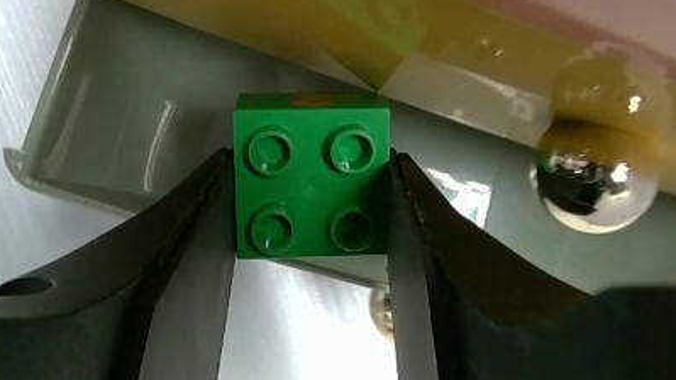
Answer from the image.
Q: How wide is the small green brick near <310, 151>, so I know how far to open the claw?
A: 30 mm
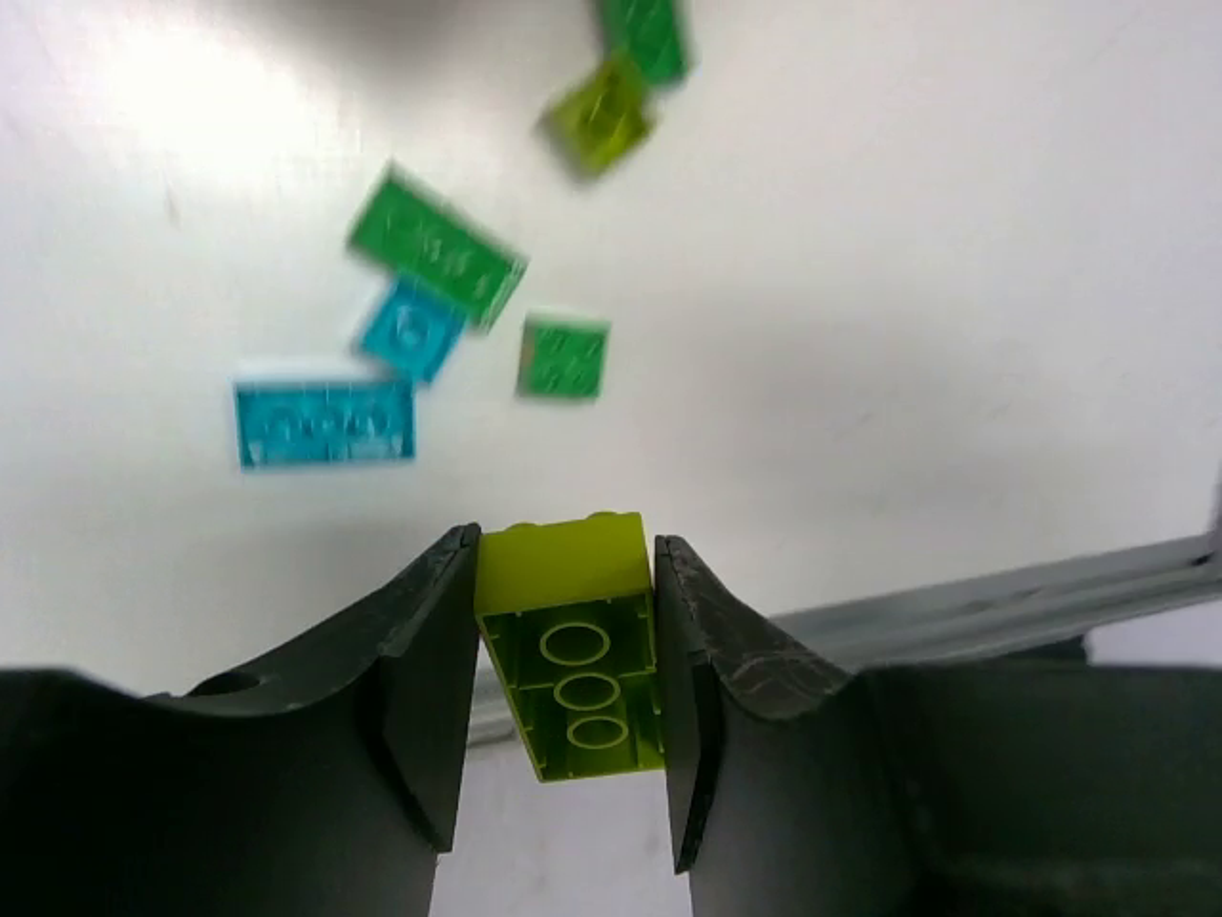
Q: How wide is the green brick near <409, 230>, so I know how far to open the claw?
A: 30 mm
